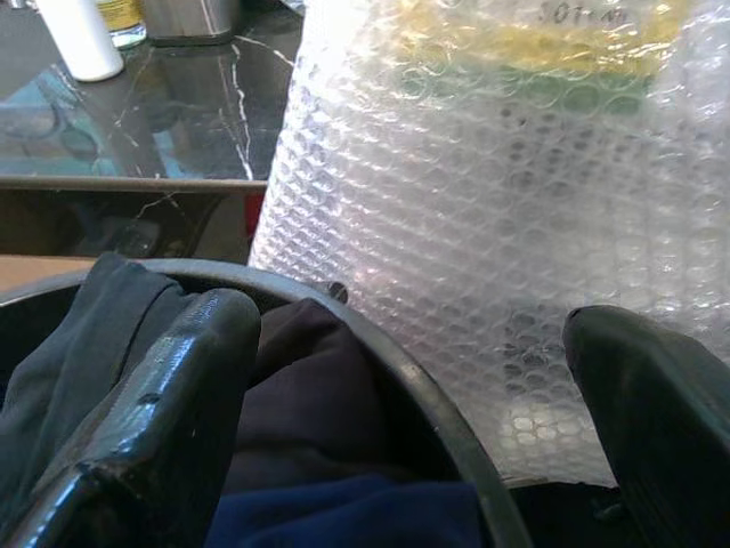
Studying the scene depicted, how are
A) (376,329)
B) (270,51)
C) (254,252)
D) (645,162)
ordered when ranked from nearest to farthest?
(645,162) → (376,329) → (254,252) → (270,51)

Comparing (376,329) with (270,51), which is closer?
(376,329)

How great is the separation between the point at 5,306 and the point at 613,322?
25.3 centimetres

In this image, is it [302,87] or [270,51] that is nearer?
[302,87]

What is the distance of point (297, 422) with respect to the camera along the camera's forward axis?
0.474ft

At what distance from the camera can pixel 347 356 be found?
165 mm

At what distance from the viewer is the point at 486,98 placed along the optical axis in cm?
13.0

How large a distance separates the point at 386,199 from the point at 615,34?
0.280 feet

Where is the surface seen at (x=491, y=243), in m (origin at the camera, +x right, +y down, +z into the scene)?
(0.041, -0.010, 0.156)

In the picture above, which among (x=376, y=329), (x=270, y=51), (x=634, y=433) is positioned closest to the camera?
(x=634, y=433)

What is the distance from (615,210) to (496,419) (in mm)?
106

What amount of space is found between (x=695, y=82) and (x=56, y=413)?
0.219 meters

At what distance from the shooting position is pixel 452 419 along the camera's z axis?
0.158 meters

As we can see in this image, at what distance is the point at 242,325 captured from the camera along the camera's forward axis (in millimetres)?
88

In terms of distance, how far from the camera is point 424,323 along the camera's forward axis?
18.7 centimetres

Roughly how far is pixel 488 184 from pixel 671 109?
51 millimetres

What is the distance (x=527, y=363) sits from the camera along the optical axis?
0.184 m

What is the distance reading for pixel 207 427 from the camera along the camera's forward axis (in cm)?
7.0

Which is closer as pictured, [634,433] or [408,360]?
[634,433]

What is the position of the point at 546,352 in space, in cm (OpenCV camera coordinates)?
(6.8, 3.0, 17.9)

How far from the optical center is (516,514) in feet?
0.432

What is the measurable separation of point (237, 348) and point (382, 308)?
0.117 m

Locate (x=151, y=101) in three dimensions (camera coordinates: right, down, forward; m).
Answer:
(-0.242, -0.191, 0.511)
